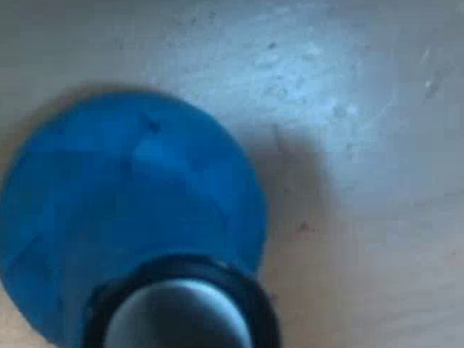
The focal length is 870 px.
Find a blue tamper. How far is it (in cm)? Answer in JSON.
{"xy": [129, 212], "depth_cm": 12.8}
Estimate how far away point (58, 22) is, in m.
0.166
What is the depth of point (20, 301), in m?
0.155
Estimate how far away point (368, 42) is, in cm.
17.3
